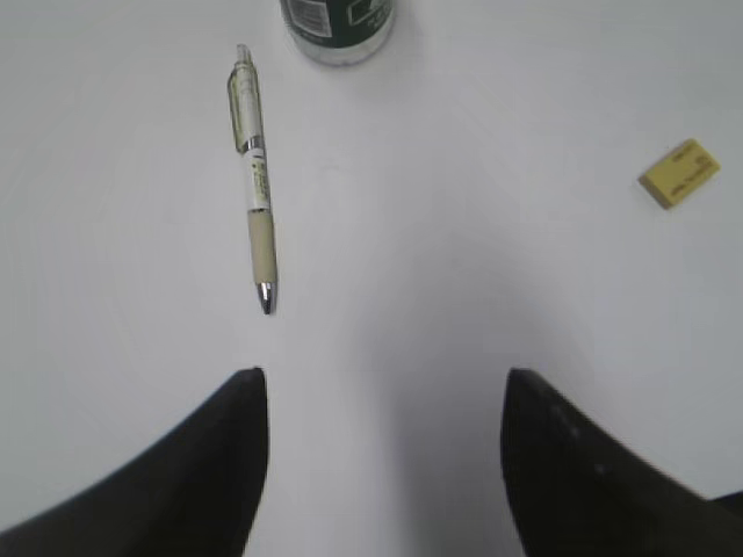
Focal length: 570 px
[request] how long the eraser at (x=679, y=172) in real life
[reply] 1.3 inches
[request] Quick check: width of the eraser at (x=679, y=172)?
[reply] 0.9 inches
